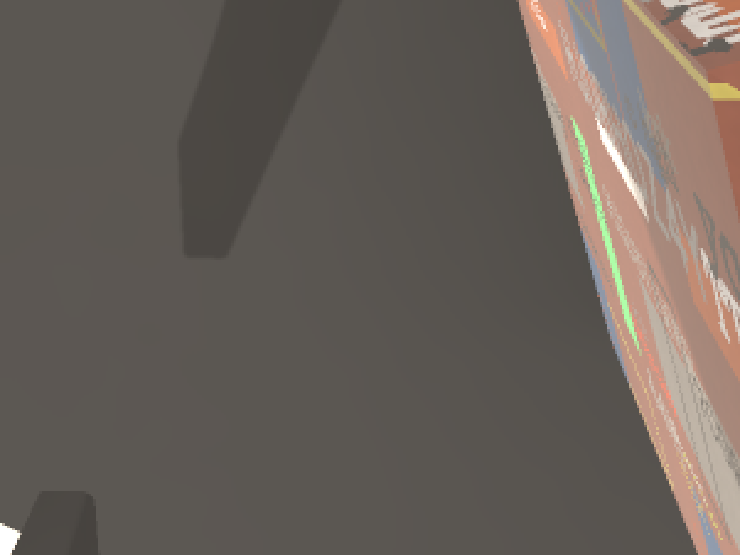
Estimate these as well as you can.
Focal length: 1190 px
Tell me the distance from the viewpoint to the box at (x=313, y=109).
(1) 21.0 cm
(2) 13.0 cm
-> 2
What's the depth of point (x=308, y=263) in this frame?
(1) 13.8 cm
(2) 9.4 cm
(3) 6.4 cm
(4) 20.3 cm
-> 1
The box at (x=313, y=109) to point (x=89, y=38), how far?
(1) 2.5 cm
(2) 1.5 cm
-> 1
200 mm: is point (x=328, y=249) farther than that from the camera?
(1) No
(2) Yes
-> 1
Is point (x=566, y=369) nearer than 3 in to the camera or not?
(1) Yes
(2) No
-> 2
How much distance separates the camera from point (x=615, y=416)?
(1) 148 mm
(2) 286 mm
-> 1
